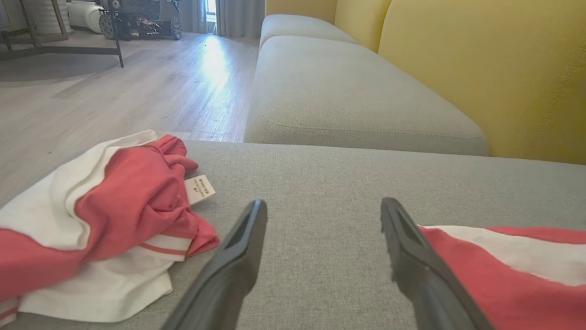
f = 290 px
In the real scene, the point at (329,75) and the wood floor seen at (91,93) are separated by 5 ft, point to point.
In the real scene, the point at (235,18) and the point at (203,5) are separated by 1 ft, point to point.
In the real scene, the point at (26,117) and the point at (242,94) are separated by 3 ft, point to point.
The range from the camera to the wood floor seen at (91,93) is 5 ft.
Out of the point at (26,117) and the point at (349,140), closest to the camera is the point at (349,140).
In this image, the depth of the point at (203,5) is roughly 11 ft.
